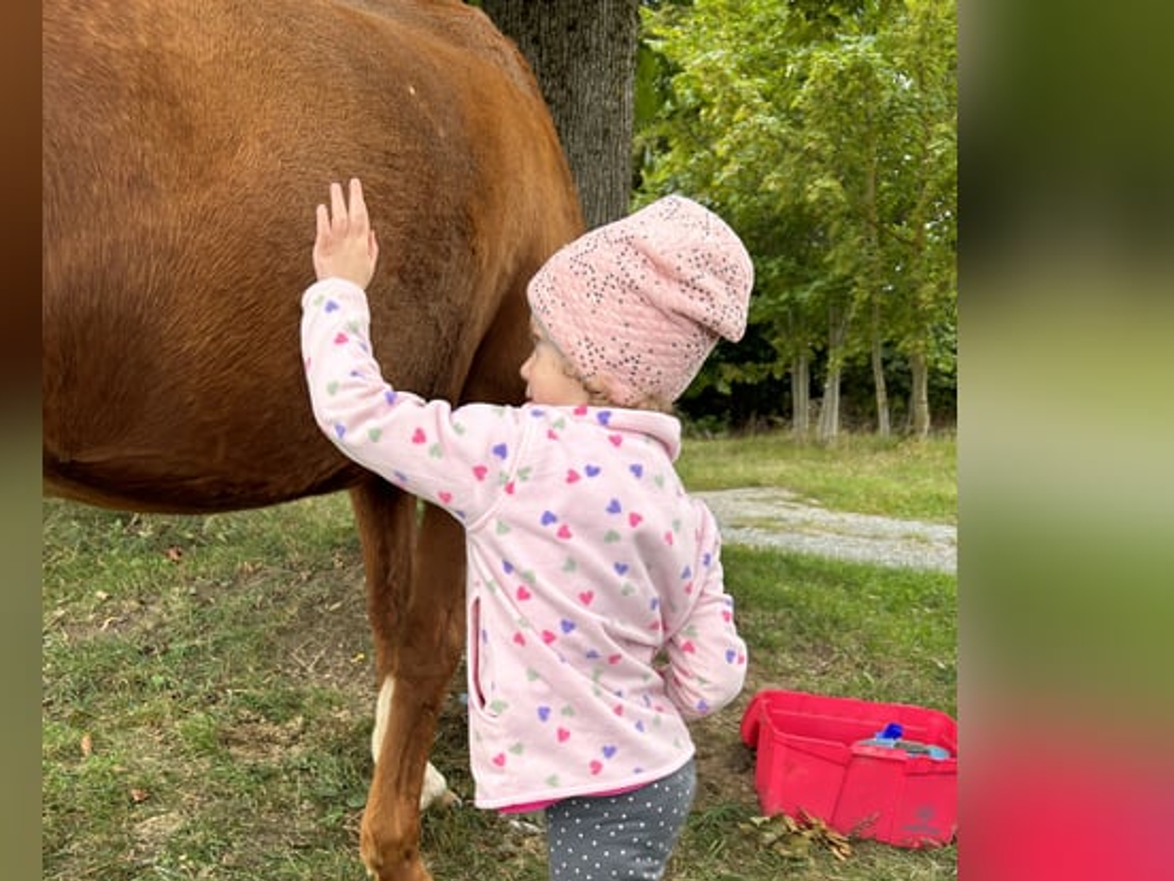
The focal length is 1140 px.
> From the image, estimate how long the pink fleece jacket really is. Measure in cm. Round it. Number only.
56
> I'd like to know the width of the pink knit hat. Measure in cm. Round it. Number only.
19
> What depth does the camera see the pink fleece jacket at in cm? Round it. Number only.
106
